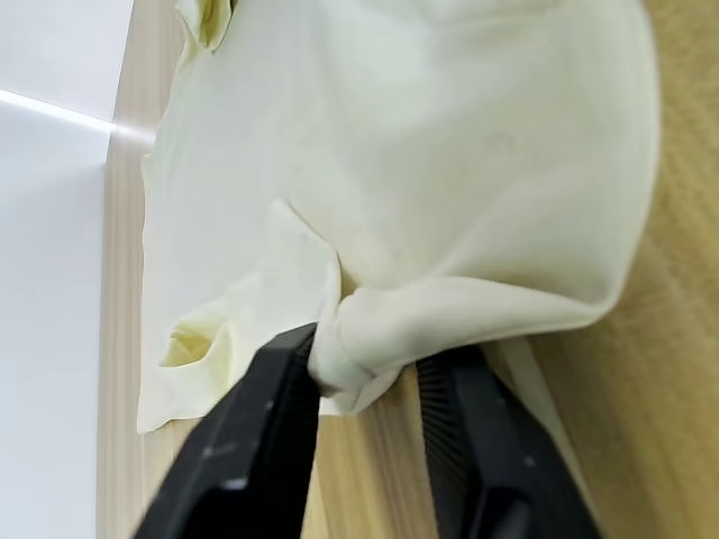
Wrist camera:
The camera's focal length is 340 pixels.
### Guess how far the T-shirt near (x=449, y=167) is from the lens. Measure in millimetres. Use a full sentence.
The range from the camera to the T-shirt near (x=449, y=167) is 95 millimetres.

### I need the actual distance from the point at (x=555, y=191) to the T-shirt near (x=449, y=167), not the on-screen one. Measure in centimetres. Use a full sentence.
Going straight from the point at (x=555, y=191) to the T-shirt near (x=449, y=167) covers 2.9 centimetres.

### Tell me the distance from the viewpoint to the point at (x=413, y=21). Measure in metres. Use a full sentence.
From the viewpoint of this photo, the point at (x=413, y=21) is 0.100 metres away.

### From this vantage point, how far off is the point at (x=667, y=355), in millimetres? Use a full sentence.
Seen from the camera, the point at (x=667, y=355) lies at a depth of 71 millimetres.

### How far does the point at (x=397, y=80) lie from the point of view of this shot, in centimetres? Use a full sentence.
The point at (x=397, y=80) sits 10.7 centimetres from the camera.

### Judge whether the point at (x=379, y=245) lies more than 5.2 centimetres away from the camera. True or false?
True

